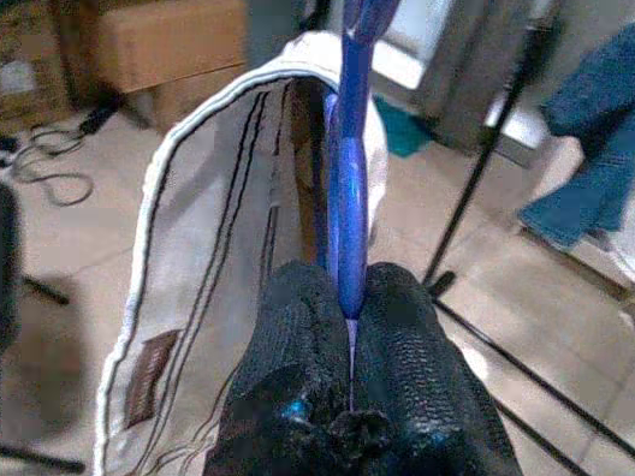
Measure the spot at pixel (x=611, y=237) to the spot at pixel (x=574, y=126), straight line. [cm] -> 17.7 centimetres
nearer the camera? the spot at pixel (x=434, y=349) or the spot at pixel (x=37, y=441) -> the spot at pixel (x=434, y=349)
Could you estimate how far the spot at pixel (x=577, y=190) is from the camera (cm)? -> 64.8 centimetres
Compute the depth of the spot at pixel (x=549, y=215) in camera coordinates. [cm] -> 65.8 centimetres
